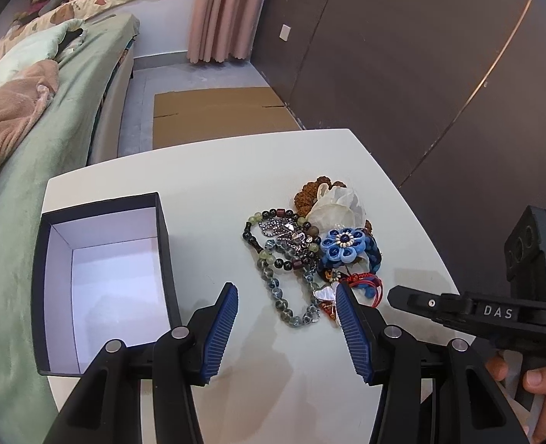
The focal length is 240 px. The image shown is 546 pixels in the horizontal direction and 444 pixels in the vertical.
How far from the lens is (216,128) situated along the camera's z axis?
0.97m

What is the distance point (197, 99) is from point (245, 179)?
108.1cm

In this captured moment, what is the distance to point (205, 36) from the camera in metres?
1.09

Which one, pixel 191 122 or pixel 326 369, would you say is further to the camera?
pixel 191 122

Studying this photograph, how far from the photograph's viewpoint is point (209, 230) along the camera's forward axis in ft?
0.69

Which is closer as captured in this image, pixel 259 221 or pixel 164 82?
pixel 259 221

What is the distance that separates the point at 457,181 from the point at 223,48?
4.921 feet

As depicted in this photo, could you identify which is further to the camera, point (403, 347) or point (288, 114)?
point (288, 114)

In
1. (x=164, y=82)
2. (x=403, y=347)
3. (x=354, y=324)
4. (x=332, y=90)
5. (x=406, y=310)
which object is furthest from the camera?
(x=164, y=82)

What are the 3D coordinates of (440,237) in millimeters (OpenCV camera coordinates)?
(483, 42, 561)

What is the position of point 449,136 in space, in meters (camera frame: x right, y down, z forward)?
(0.461, -0.232, 0.470)

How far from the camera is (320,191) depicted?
0.23 metres

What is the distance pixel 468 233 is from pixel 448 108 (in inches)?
13.40

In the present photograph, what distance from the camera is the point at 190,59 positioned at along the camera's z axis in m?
1.20

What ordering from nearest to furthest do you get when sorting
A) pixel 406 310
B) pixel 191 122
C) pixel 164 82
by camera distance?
1. pixel 406 310
2. pixel 191 122
3. pixel 164 82

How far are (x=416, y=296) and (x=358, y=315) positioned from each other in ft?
0.33

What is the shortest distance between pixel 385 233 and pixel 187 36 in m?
1.63

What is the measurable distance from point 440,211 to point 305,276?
57.2 cm

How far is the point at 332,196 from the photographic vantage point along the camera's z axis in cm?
21.6

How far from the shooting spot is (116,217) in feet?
0.50

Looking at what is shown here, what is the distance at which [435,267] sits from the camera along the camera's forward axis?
0.789 ft

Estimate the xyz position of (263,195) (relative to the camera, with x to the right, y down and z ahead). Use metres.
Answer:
(-0.010, -0.028, 0.247)

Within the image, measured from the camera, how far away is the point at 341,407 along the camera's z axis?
0.15 metres
